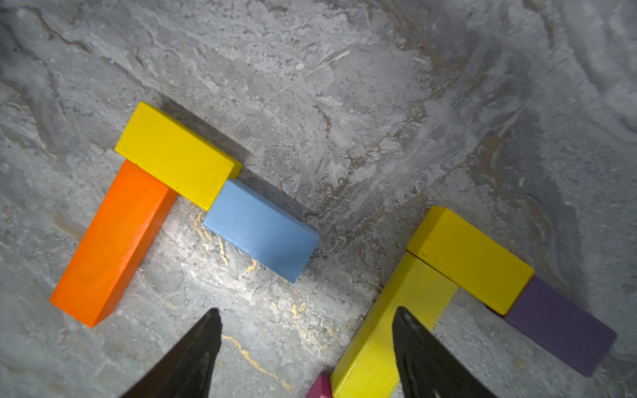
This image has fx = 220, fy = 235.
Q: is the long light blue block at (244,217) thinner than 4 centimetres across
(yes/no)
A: yes
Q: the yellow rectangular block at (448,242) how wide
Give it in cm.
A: I'd say 3.0 centimetres.
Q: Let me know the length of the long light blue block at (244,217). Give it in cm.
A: 6.0 centimetres, roughly.
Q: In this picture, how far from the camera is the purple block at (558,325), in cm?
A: Close to 12.5 centimetres.
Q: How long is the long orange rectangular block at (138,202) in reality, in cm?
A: Around 8.9 centimetres long.
